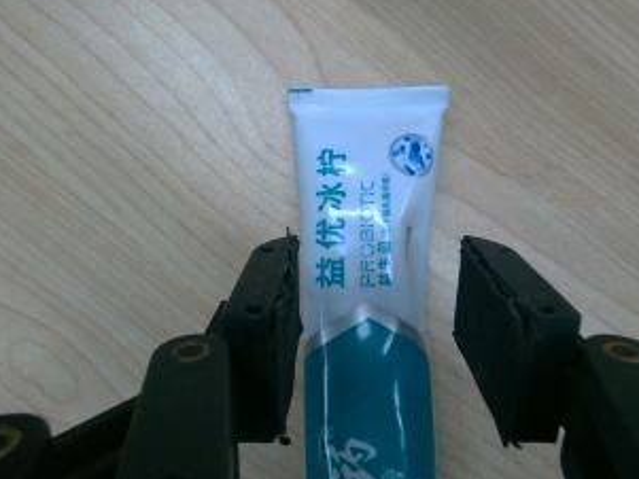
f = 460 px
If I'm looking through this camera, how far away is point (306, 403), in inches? About 5 in.
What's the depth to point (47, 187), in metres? About 0.14 m.
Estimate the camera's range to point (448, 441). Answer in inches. About 5 in.
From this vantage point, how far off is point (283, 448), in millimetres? About 134 mm.
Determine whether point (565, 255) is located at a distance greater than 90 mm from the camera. Yes.
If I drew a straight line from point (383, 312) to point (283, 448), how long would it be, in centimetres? About 5 cm.
